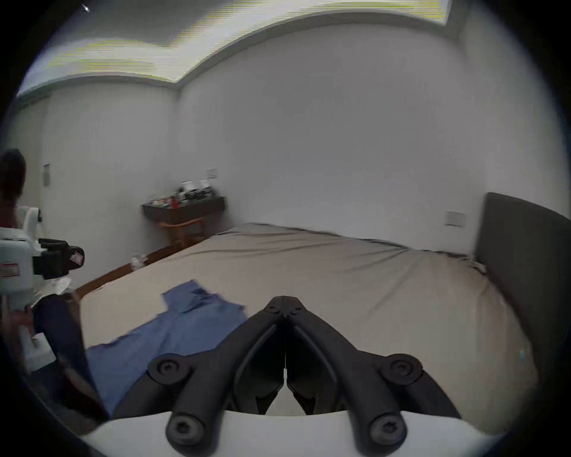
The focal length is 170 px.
Estimate the distance from the camera to the surface at <255, 128>. Answer in m. No need to be exact. Just the number.

1.26

What's the depth of the surface at <183, 326> in this frame in m? No need to be exact. Just the number.

0.44

From this vantage point, how far off is the surface at <363, 185> in m? No need to be exact. Just the number.

1.05

